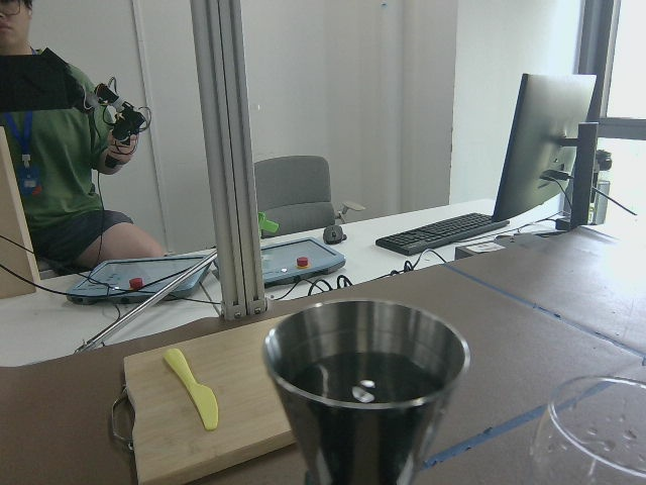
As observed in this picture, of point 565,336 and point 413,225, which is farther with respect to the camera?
point 413,225

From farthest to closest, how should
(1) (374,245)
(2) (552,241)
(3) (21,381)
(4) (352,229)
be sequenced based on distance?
(4) (352,229), (1) (374,245), (2) (552,241), (3) (21,381)

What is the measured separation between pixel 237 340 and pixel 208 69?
361 mm

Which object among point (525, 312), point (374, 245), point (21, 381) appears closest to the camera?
point (21, 381)

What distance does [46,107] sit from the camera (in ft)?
3.525

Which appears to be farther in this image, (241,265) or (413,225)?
(413,225)

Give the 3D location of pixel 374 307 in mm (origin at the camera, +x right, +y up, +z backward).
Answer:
(26, -32, -238)

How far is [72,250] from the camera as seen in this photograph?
142.5 cm

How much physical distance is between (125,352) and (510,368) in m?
0.507

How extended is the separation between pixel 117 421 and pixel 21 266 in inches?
31.91

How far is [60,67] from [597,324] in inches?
46.66

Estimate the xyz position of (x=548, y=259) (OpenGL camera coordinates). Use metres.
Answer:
(0.437, -0.027, -0.912)

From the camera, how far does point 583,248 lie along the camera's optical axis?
96.5 cm

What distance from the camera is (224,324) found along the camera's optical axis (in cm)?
70.2

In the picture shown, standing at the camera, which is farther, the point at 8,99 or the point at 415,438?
the point at 8,99

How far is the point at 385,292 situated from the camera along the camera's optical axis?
80.5cm

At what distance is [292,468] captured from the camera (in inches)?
17.13

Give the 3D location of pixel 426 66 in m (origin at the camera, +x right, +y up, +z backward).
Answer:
(0.545, 0.947, -2.486)

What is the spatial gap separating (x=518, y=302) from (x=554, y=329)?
0.093m

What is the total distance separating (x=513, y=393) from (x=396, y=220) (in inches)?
44.81

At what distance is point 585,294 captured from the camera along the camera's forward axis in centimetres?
75.6

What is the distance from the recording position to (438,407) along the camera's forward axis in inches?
7.61

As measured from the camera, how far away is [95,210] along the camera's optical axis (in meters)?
1.523
